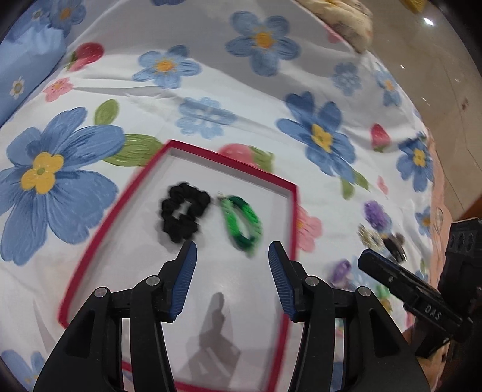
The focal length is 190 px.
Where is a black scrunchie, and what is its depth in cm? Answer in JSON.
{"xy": [183, 228], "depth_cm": 19.3}
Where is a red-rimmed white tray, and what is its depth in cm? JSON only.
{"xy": [226, 340], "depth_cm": 14.8}
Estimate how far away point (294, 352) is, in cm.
15.0
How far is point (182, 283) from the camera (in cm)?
8.3
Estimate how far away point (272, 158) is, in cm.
32.1
